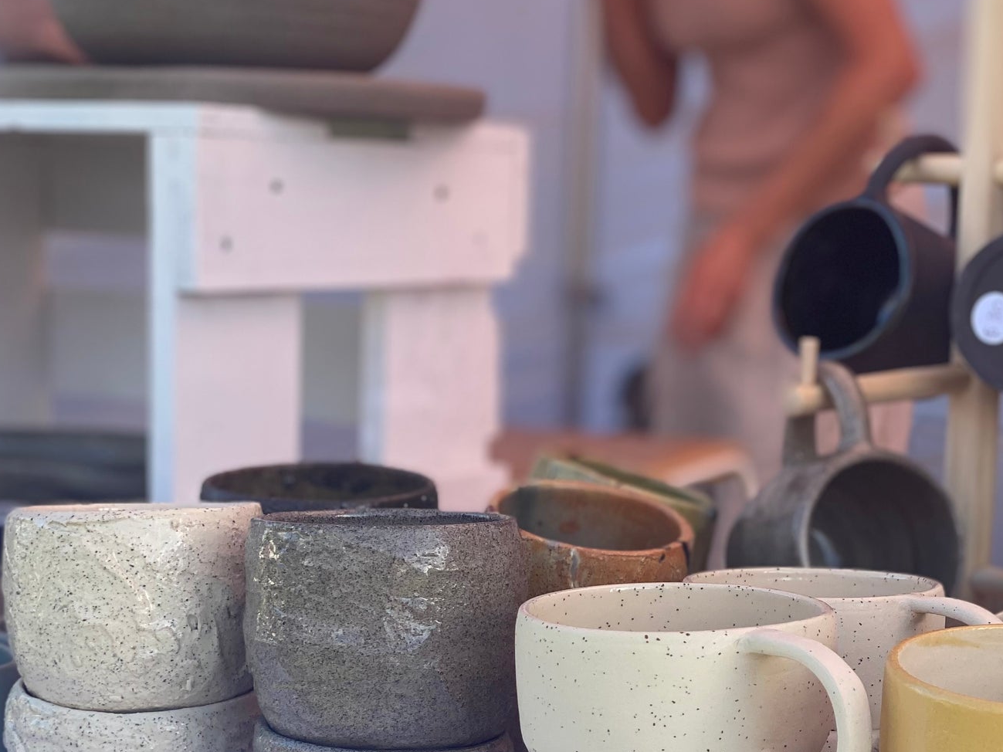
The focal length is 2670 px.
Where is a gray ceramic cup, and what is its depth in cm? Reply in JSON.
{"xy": [384, 624], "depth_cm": 95.0}
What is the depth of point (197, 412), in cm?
145.3
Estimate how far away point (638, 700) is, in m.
0.891
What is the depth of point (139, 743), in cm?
101.9
